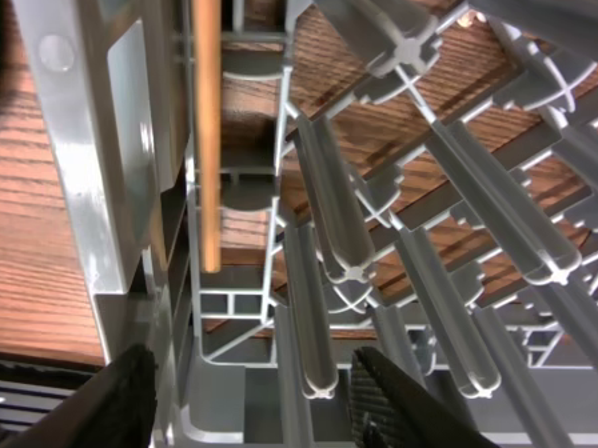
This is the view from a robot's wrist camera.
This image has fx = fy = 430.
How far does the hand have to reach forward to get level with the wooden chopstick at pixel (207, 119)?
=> To be level with the wooden chopstick at pixel (207, 119), the gripper must still advance 7.4 centimetres.
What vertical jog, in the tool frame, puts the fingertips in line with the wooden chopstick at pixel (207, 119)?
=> The TCP, moving up or down in the tool frame to center on the wooden chopstick at pixel (207, 119), needs to go 3.8 centimetres up.
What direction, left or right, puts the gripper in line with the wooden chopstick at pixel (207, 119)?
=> Aligning the TCP with the wooden chopstick at pixel (207, 119) requires a shift to the left.
